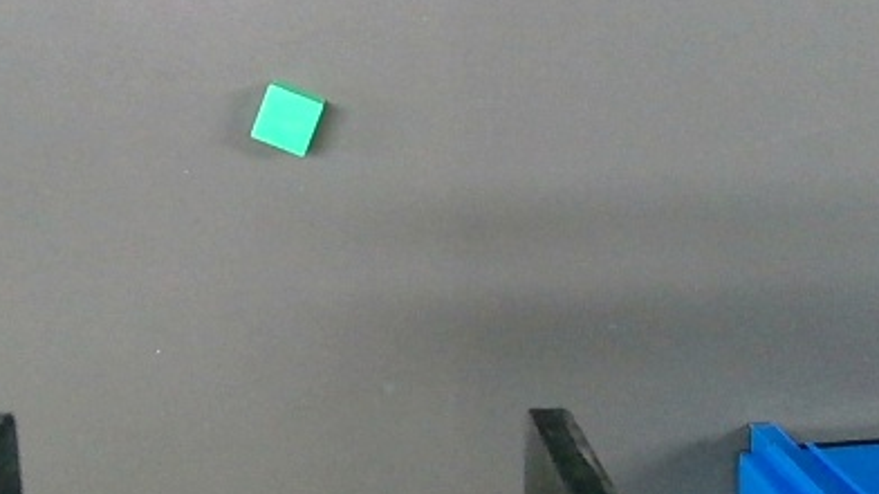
The width of the green cube is 37 mm.
